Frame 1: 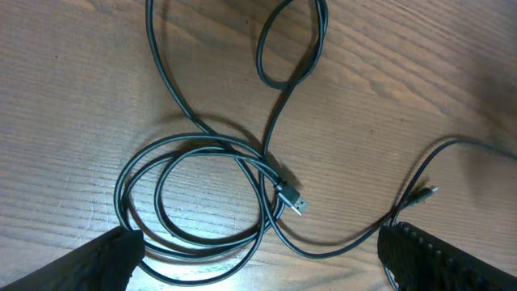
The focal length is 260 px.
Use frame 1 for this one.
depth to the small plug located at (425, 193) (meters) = 0.286
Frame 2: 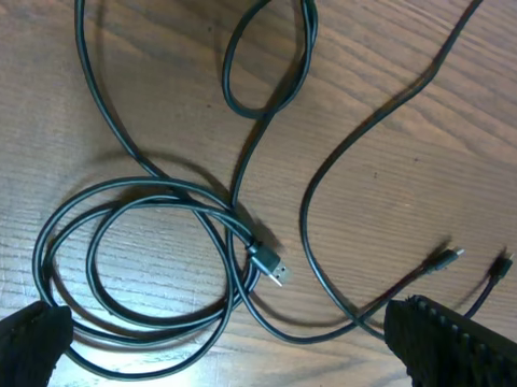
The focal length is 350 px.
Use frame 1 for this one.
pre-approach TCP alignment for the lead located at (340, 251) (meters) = right by 0.081; down by 0.139
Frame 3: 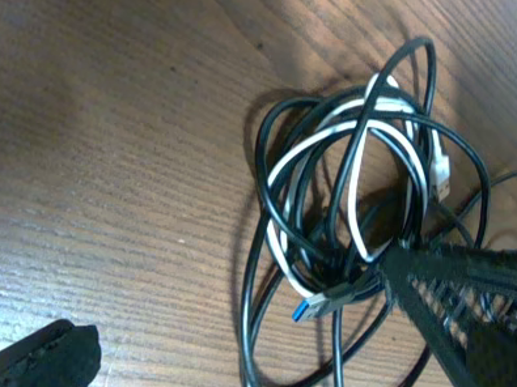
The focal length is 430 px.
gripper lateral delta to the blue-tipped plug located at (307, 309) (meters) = right by 0.012
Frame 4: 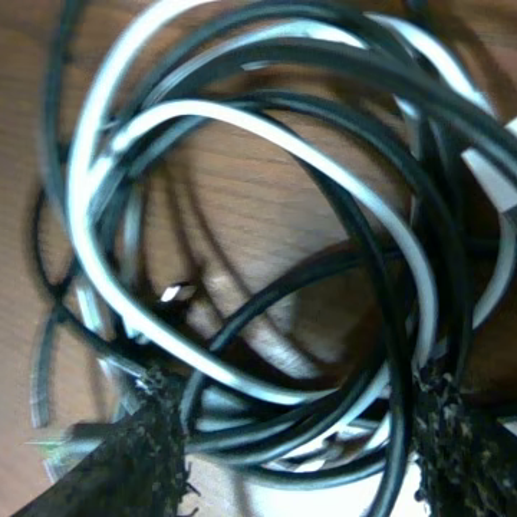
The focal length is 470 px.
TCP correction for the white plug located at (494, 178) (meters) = right by 0.040; up by 0.048
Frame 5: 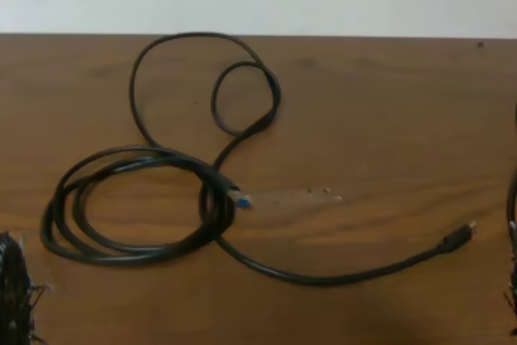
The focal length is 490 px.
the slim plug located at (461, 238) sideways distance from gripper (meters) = right by 0.133
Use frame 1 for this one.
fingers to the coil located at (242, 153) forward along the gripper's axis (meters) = 0.125
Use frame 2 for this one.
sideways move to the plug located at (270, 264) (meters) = right by 0.029
